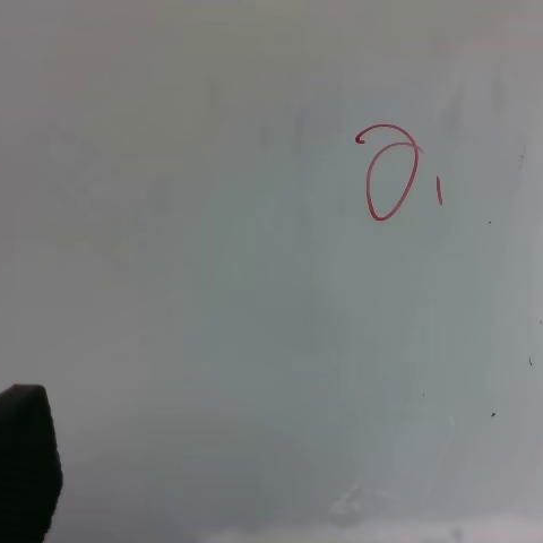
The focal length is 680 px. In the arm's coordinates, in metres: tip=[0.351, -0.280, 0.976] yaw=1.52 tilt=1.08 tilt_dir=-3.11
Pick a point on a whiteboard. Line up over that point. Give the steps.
Whiteboard: pixel (191, 283)
Going straight down, the gripper lands: below the image
Gap right in the image ≈ -0.119 m
Gap up in the image ≈ 0.215 m
Image right, in the arm's axes = (cos(yaw), sin(yaw)) = (cos(1.52), sin(1.52)) = (0.051, 0.999)
Image up, in the arm's axes = (-sin(yaw), cos(yaw)) = (-0.999, 0.051)
Move = gap right * image right + gap up * image up = -0.119 * (0.051, 0.999) + 0.215 * (-0.999, 0.051) = (-0.221, -0.108) m
New position = tip + move = (0.351, -0.280) + (-0.221, -0.108) = (0.130, -0.388) m
Distance to move = sqrt((-0.221)^2 + (-0.108)^2) = 0.246 m
Lined up to begin with (within 0.02 m)? 0.246 >= 0.02, so no
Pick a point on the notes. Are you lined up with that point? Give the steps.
Notes: pixel (390, 173)
Going straight down, the gripper lands: below the image
Gap right in the image ≈ 0.011 m
Gap up in the image ≈ 0.292 m
Image right, in the arm's axes = (cos(yaw), sin(yaw)) = (cos(1.52), sin(1.52)) = (0.051, 0.999)
Image up, in the arm's axes = (-sin(yaw), cos(yaw)) = (-0.999, 0.051)
Move = gap right * image right + gap up * image up = 0.011 * (0.051, 0.999) + 0.292 * (-0.999, 0.051) = (-0.291, 0.026) m
New position = tip + move = (0.351, -0.280) + (-0.291, 0.026) = (0.060, -0.254) m
Distance to move = sqrt((-0.291)^2 + 0.026^2) = 0.292 m
Lined up (within 0.02 m)? 0.292 >= 0.02, so no
